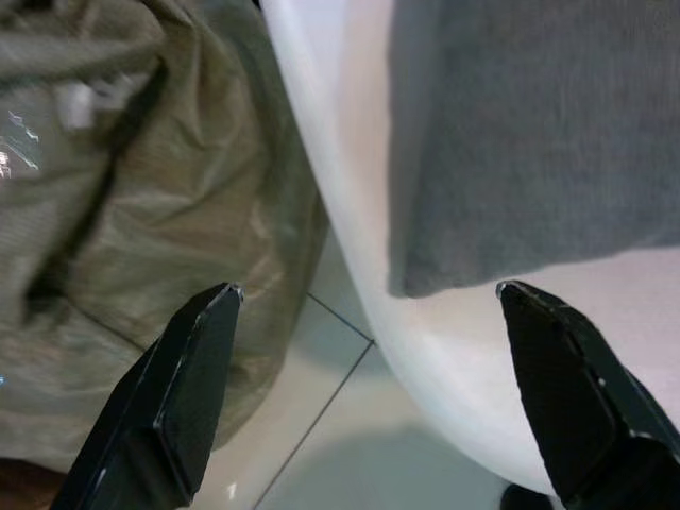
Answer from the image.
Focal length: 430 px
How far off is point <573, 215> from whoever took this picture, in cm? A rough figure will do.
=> 20 cm
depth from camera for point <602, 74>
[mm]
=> 181 mm
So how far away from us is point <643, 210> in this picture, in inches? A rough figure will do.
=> 8 in
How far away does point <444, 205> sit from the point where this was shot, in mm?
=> 217 mm
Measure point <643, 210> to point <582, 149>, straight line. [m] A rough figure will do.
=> 0.04 m
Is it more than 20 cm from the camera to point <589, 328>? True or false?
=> false
